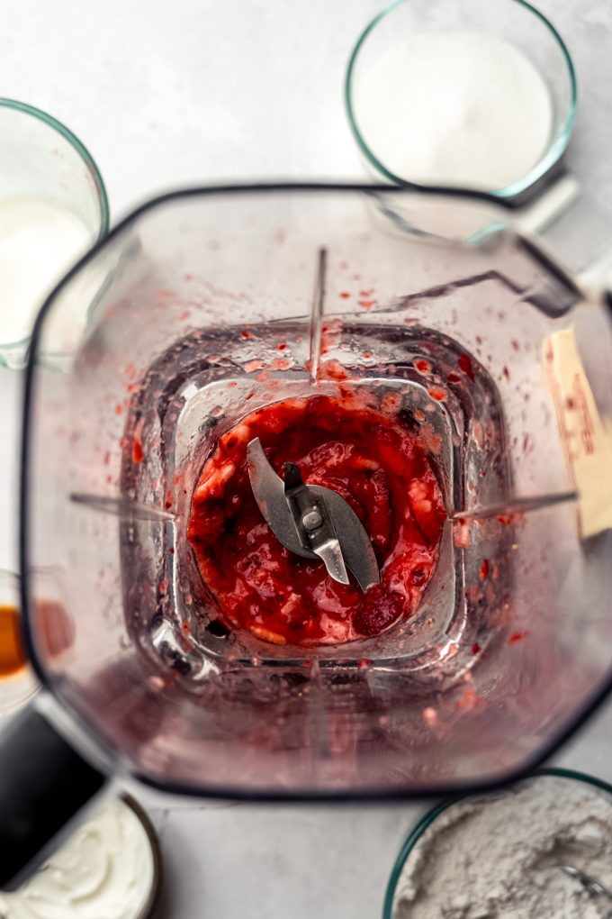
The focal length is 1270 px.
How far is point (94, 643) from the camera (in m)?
0.420
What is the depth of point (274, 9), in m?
0.556
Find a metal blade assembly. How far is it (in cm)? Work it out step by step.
Location: (311, 520)
Edges: (247, 458), (377, 583)
Apparent size = sqrt((377 - 247)^2 + (583 - 458)^2) = 180 px
True size ≈ 7.0 cm
Distance from the camera = focal length * true size / apparent size = 1270 * 7.0 / 180 = 49.4 cm
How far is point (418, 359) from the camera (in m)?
0.481
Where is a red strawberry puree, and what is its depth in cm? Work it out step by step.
Location: (351, 473)
Edges: (218, 602), (418, 442)
Apparent size = sqrt((418 - 218)^2 + (602 - 442)^2) = 256 px
True size ≈ 10.0 cm
Distance from the camera = focal length * true size / apparent size = 1270 * 10.0 / 256 = 49.6 cm
